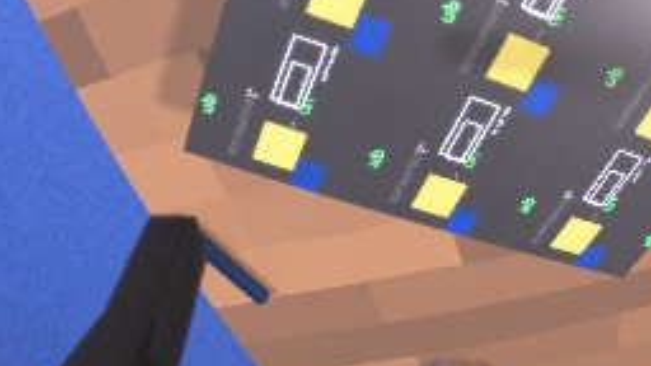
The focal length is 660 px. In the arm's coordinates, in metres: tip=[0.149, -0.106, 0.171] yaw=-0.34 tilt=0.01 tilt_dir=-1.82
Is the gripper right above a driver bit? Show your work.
Driver bit: at (235, 273)
Where the gripper would land: (421, 24)
Error right in the image ~ -0.085 m
Error up in the image ~ -0.139 m
Image right, in the arm's axes = (cos(yaw), sin(yaw)) = (cos(-0.34), sin(-0.34)) = (0.943, -0.333)
Image up, in the arm's axes = (-sin(yaw), cos(yaw)) = (0.333, 0.943)
Move = error right * image right + error up * image up = -0.085 * (0.943, -0.333) + (-0.139) * (0.333, 0.943) = (-0.126, -0.103) m
Target = tip + move = (0.149, -0.106) + (-0.126, -0.103) = (0.023, -0.209) m
Length of the move = sqrt((-0.126)**2 + (-0.103)**2) = 0.163 m
Lined up (within 0.02 m)? 0.163 >= 0.02, so no
